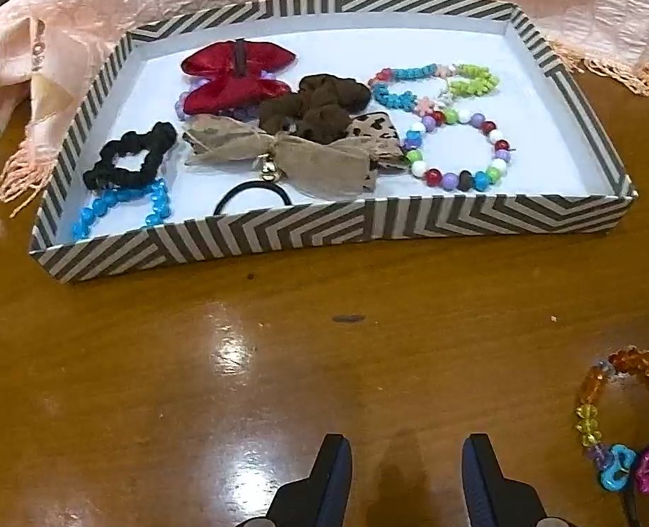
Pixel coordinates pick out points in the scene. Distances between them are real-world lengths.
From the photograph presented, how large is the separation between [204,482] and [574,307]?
198 mm

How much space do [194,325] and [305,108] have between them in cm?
14.1

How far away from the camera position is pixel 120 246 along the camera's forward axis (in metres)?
0.199

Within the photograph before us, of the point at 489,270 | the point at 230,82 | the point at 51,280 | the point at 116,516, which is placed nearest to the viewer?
the point at 116,516

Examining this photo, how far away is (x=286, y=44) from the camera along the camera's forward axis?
325mm

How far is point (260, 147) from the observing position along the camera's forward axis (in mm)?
235

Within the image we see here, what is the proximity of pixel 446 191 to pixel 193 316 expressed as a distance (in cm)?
15.0

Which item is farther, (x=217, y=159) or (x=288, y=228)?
(x=217, y=159)

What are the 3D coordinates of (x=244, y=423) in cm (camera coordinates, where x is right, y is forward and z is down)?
(-3.7, 17.9, 6.8)

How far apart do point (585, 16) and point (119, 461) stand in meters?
0.491

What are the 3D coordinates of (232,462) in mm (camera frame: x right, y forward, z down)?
(-43, 170, 83)

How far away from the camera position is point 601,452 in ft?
0.492

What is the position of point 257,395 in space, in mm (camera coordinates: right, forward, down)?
(-31, 185, 57)

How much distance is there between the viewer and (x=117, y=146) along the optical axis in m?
0.266

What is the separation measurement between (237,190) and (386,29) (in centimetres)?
20.4

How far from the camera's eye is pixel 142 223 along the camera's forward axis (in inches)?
9.43

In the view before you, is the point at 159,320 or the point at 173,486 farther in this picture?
the point at 159,320

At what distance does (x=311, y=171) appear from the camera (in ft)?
0.737

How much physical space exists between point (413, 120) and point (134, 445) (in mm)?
244

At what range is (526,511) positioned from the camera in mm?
72

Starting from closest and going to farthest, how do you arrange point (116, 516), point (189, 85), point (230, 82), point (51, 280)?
1. point (116, 516)
2. point (51, 280)
3. point (230, 82)
4. point (189, 85)

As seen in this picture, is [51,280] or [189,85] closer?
[51,280]

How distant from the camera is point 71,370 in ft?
0.657
